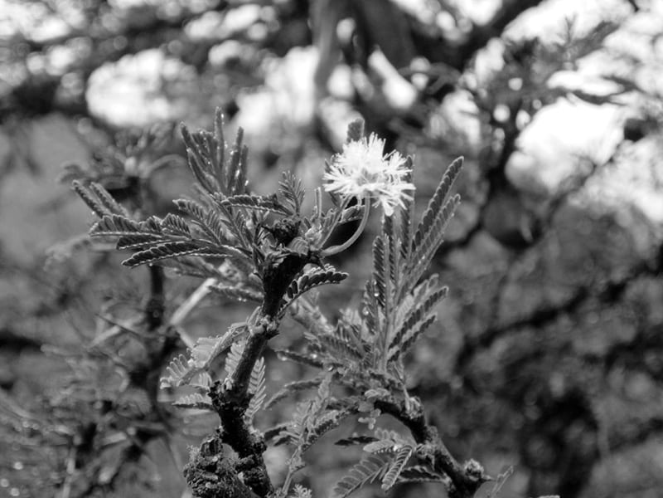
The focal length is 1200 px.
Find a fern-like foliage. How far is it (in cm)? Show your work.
Location: (201, 356)
Edge pixels: (161, 386), (246, 324)
Size in the image = sqrt((246 - 161)^2 + (386 - 324)^2) = 105 px
Actual size ≈ 2.2 cm
Depth = focal length * actual size / size in the image = 1200 * 2.2 / 105 = 25.1 cm
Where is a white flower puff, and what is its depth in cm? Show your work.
Location: (370, 174)
Edge pixels: (331, 161), (413, 189)
Size in the image = sqrt((413 - 331)^2 + (189 - 161)^2) = 87 px
Actual size ≈ 1.8 cm
Depth = focal length * actual size / size in the image = 1200 * 1.8 / 87 = 24.8 cm
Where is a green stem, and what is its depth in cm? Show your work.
Location: (351, 238)
Edge pixels: (325, 256), (370, 202)
Size in the image = sqrt((370 - 325)^2 + (256 - 202)^2) = 70 px
Actual size ≈ 1.5 cm
Depth = focal length * actual size / size in the image = 1200 * 1.5 / 70 = 25.7 cm
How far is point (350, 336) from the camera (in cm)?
28.5
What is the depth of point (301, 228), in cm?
25.6
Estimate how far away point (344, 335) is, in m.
0.286
